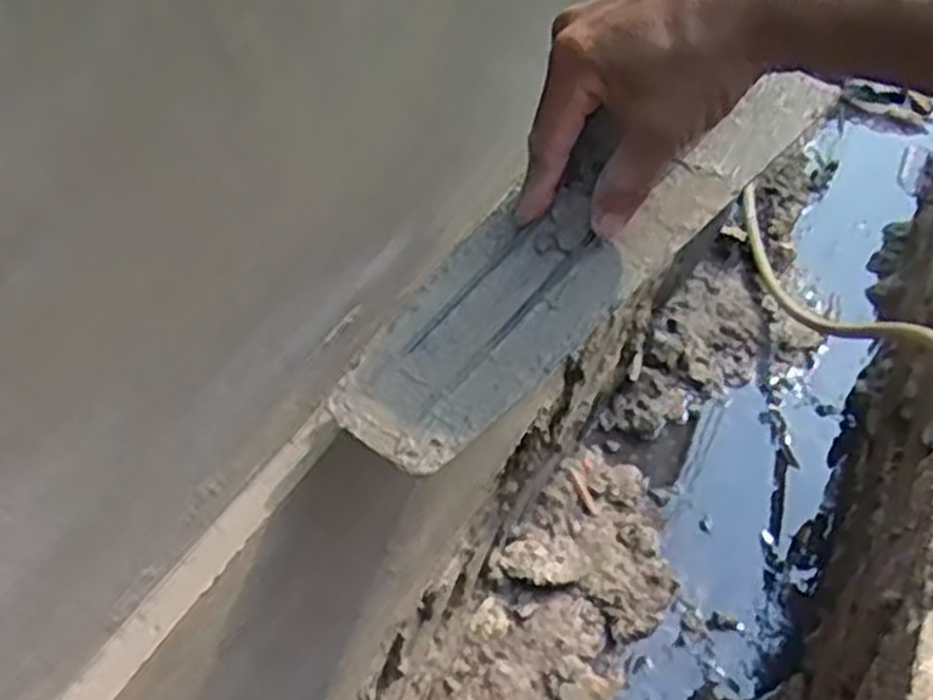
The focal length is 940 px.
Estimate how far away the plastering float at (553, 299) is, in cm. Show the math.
Opposite edges: (384, 458), (785, 73)
Real size ~ 25.0 cm
Apparent size = sqrt((785 - 384)**2 + (458 - 73)**2) = 556 px
Depth = focal length * real size / apparent size = 940 * 25.0 / 556 = 42.3 cm
